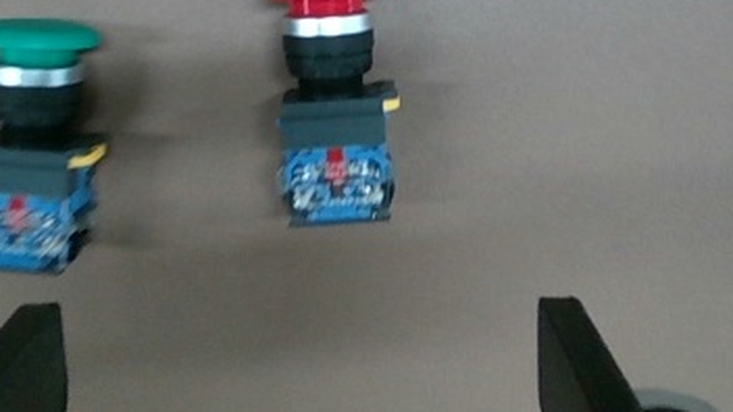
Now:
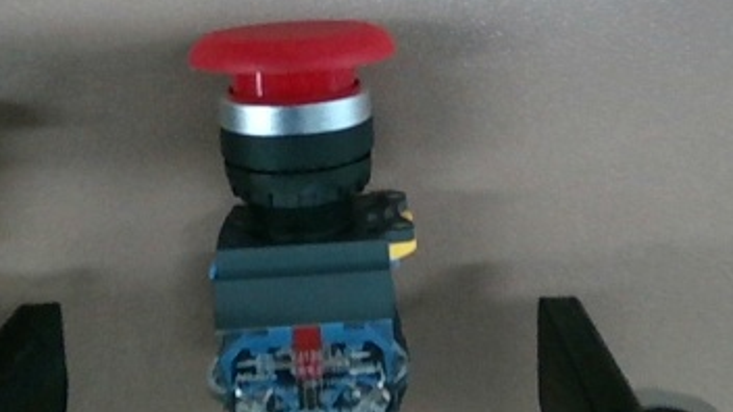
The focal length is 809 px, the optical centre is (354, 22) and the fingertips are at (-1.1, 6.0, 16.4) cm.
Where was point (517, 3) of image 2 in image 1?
out of view
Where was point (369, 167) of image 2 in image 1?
[371, 58]
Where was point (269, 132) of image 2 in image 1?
[312, 34]
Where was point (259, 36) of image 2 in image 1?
out of view
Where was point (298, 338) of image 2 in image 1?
[330, 155]
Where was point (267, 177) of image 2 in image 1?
[311, 61]
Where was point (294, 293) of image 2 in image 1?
[327, 129]
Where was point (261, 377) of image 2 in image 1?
[308, 179]
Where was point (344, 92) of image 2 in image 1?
[356, 11]
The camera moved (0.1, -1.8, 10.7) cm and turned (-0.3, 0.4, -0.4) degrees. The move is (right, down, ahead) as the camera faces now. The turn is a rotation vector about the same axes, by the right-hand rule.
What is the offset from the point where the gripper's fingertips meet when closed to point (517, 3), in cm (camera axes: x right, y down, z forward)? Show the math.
In image 1: out of view, so can't triangulate
Estimated depth ≈ 17.4 cm
Right of the camera = (x − centre x) × depth / focal length = (517 − 354) × 17.4 / 809 = 3.5 cm
Down from the camera = (y − centre y) × depth / focal length = (3 − 22) × 17.4 / 809 = -0.4 cm
Offset = (right, down, depth) − fingertips = (3.5, -0.4, 17.4) − (-1.1, 6.0, 16.4) = (4.6, -6.4, 1.0) cm
Between the fingers? no
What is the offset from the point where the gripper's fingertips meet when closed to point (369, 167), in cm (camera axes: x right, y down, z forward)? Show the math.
In image 1: (371, 58)
Lens distortion: small
Corrected for the turn = (371, 58) rotated by (0.3, -0.4, 0.4) degrees = (365, 54)
Shift in y = 54 − 167 = -113 px
Pixels from centre = 54 − 22 = 32 px
Depth = (focal length × move down − pixels from centre × move ahead) / shift = (809 × (-1.8) − 32 × 10.7) / (-113) = (-1456.2 − 342.4) / (-113) = -1798.6 / (-113) = 15.9 cm
Right of the camera = (x − centre x) × depth / focal length = (369 − 354) × 15.9 / 809 = 0.3 cm
Down from the camera = (y − centre y) × depth / focal length = (167 − 22) × 15.9 / 809 = 2.8 cm
Offset = (right, down, depth) − fingertips = (0.3, 2.8, 15.9) − (-1.1, 6.0, 16.4) = (1.4, -3.2, -0.5) cm
Between the fingers? no
